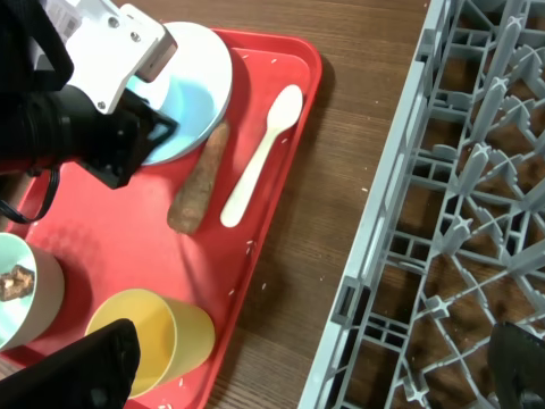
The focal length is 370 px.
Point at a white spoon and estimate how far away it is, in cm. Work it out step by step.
Location: (285, 111)
Opposite edges: (227, 227), (297, 86)
Apparent span = √((297 − 227)² + (227 − 86)²) = 157 px
True span ≈ 16.1 cm
Distance = focal length × true span / apparent span = 370 × 16.1 / 157 = 37.9 cm
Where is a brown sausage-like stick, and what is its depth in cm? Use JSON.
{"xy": [186, 211], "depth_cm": 34.5}
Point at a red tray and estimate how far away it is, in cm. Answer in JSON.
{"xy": [108, 238], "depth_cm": 39.2}
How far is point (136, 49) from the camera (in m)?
0.26
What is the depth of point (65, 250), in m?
0.40
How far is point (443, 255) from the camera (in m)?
0.31
